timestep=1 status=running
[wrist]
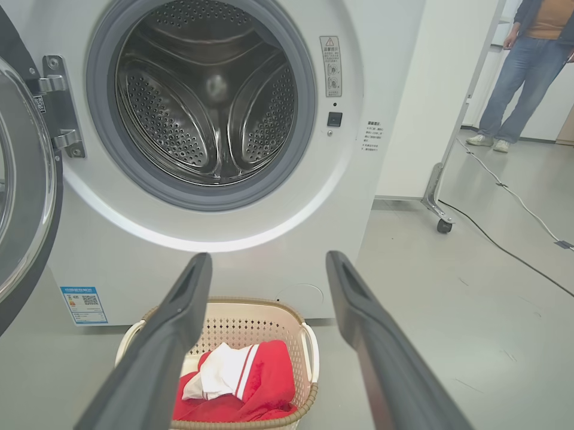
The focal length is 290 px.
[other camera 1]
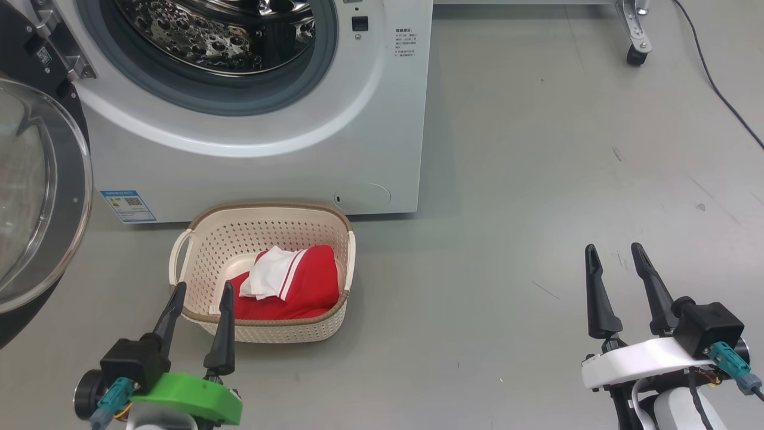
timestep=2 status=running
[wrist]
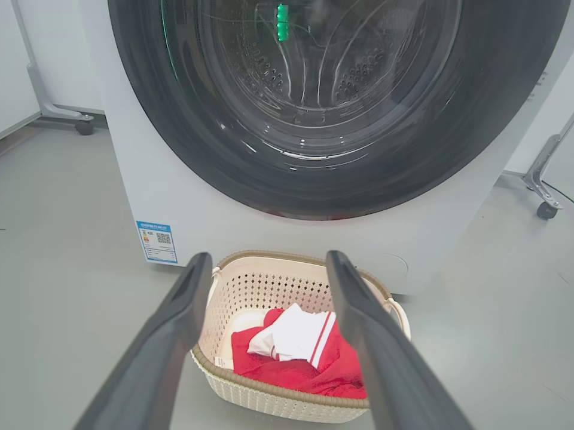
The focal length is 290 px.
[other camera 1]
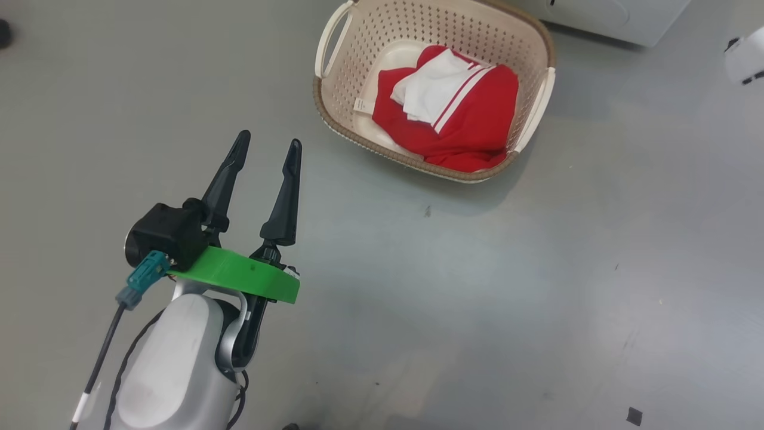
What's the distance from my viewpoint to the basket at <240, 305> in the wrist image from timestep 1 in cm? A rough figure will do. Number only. 53
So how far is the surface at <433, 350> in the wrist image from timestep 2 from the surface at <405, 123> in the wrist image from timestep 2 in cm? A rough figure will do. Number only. 46
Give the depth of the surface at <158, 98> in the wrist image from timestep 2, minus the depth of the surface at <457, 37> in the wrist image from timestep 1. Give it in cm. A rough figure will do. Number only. -58
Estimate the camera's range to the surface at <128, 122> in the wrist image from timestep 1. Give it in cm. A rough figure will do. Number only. 44
